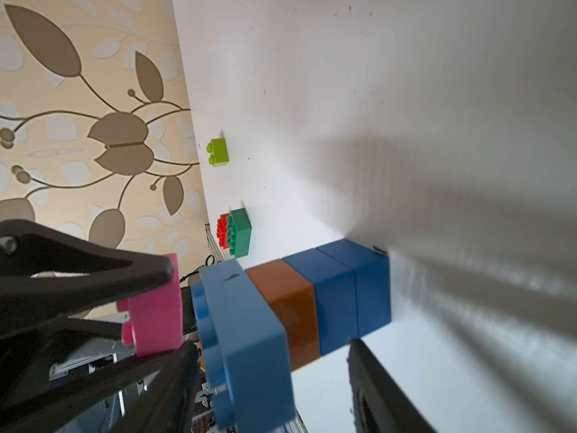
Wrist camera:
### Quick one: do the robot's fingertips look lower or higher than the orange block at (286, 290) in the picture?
Lower

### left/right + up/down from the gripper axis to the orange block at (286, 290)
Right: 0.7cm, up: 2.5cm

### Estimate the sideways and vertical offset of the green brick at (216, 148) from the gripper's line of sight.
Left: 6.8cm, up: 1.2cm

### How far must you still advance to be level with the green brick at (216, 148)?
27.2cm

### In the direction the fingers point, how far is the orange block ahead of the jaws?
0.7cm

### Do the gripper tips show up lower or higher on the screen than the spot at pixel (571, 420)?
Higher

